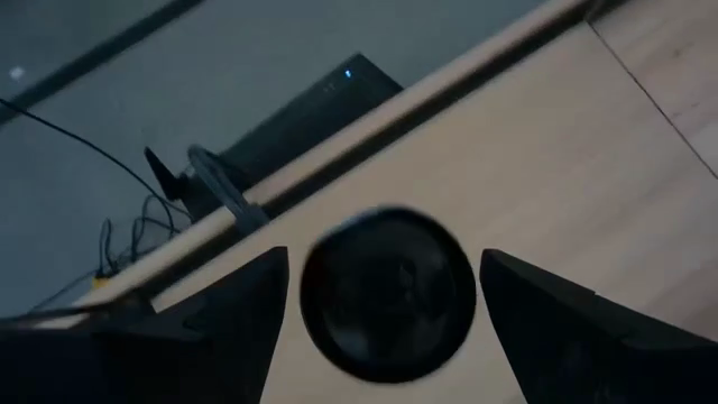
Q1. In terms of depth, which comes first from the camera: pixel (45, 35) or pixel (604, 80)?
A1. pixel (604, 80)

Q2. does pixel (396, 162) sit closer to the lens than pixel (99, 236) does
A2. yes

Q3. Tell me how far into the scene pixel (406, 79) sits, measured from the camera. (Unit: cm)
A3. 120.5

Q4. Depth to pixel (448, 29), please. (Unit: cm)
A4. 122.4

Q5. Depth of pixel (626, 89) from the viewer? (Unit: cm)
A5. 27.3

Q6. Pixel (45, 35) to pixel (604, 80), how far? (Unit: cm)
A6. 172.2

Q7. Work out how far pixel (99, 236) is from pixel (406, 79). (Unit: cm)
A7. 113.3

